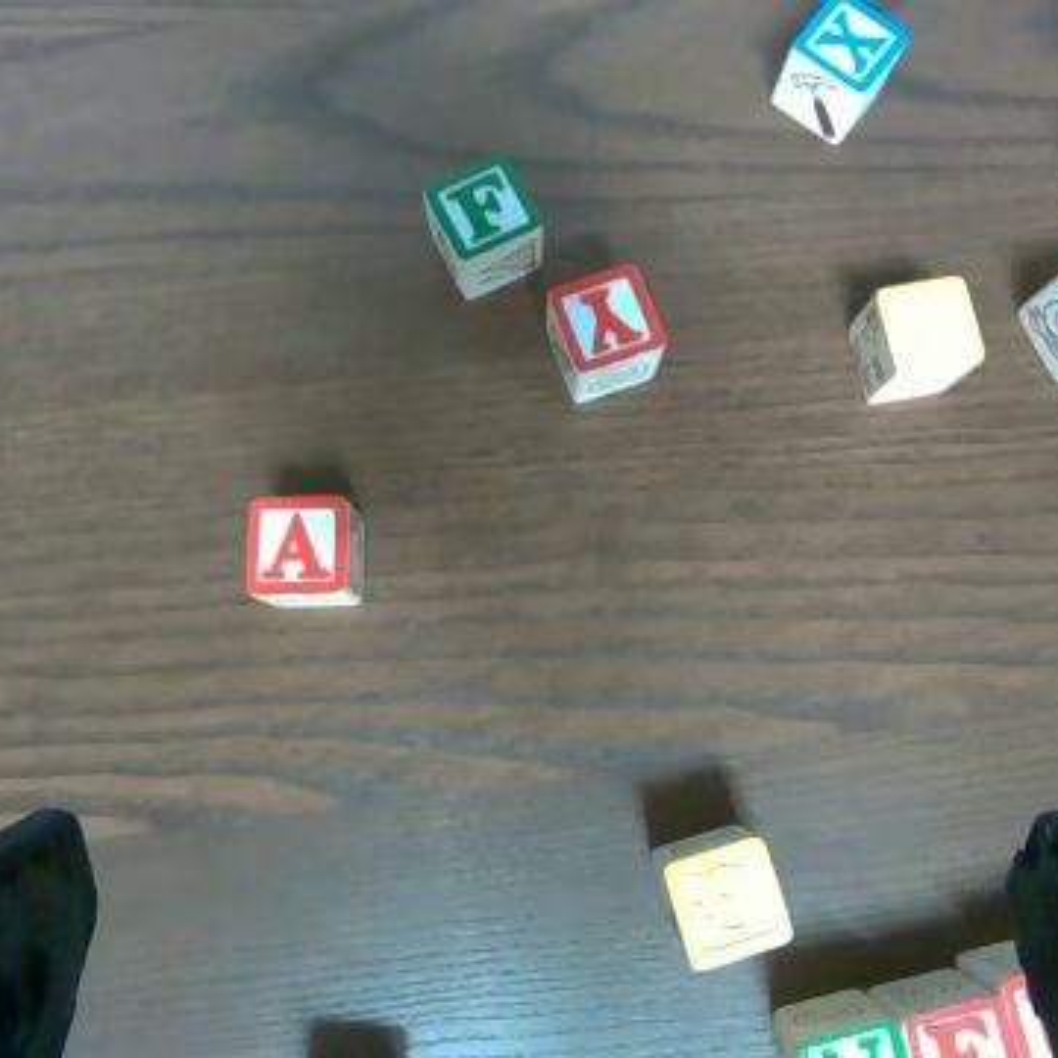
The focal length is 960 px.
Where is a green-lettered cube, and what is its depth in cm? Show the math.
Pixel: (483, 210)
Edges: (459, 172), (513, 279)
Size in the image = √((513 − 459)² + (279 − 172)²) = 120 px
Physical size ≈ 3.9 cm
Distance from the camera = focal length × physical size ÷ size in the image = 960 × 3.9 ÷ 120 = 31.2 cm
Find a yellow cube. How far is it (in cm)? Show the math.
Pixel: (718, 865)
Edges: (705, 836), (745, 956)
Size in the image = √((745 − 705)² + (956 − 836)²) = 126 px
Physical size ≈ 3.4 cm
Distance from the camera = focal length × physical size ÷ size in the image = 960 × 3.4 ÷ 126 = 25.9 cm
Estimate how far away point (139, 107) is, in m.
0.351
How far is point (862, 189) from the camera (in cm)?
34.8
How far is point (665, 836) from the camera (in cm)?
30.3
